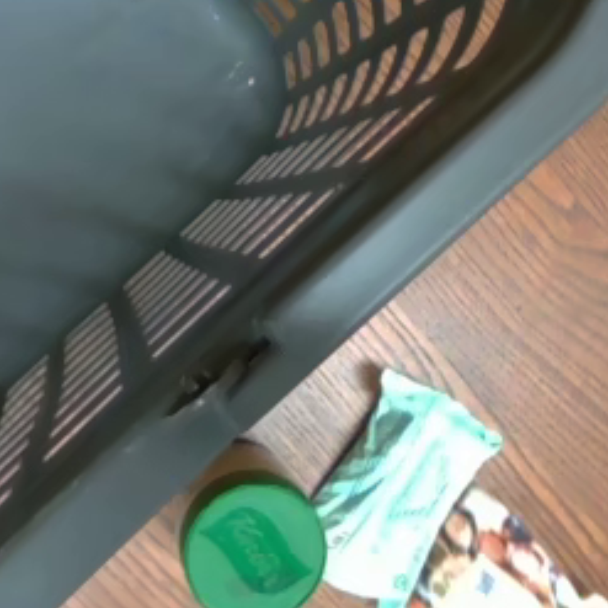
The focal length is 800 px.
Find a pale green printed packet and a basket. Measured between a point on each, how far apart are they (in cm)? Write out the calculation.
Pale green printed packet: at (400, 481), depth ≈ 43.1 cm
Basket: at (6, 129), depth ≈ 40.8 cm
Difference in the image plane ≈ 27.6 cm
Depth difference = 43.1 - 40.8 = 2.3 cm
Total distance = √(difference in the image plane² + depth difference²) = √(27.6² + 2.3²) = 27.7 cm
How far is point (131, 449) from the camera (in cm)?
16.2
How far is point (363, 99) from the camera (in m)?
0.31
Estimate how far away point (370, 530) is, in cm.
43.0
